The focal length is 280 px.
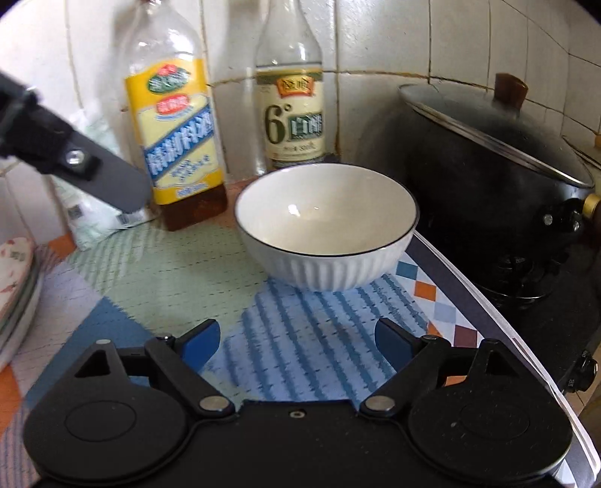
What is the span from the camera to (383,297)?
18.6cm

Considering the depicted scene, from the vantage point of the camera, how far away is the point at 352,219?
20.5 centimetres

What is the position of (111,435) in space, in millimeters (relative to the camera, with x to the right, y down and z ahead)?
(-39, 36, 38)

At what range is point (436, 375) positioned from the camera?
0.068 m

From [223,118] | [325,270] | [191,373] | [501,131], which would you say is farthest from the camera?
[223,118]

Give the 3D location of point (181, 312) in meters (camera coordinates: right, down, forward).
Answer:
(-0.087, 0.038, 0.184)

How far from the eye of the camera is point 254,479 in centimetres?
3.6

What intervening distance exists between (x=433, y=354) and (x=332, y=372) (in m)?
0.083

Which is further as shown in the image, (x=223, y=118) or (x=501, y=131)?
(x=223, y=118)

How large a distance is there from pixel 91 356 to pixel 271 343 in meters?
0.112

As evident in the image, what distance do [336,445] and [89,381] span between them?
0.063 m

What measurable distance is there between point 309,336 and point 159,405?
4.83 inches

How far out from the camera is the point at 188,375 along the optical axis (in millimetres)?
66

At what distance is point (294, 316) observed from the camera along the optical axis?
180 millimetres

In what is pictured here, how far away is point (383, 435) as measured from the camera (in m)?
0.047

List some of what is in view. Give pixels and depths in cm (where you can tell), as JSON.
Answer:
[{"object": "black lidded pot", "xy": [500, 158], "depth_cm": 15.9}, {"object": "plastic bag", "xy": [94, 210], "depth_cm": 21.2}, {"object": "clear vinegar bottle", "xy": [291, 98]}, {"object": "yellow-labelled oil bottle", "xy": [175, 135], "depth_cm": 19.6}, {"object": "white ribbed bowl", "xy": [326, 233], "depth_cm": 20.6}]

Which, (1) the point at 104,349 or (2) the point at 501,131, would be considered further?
(2) the point at 501,131

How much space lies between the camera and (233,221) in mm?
262
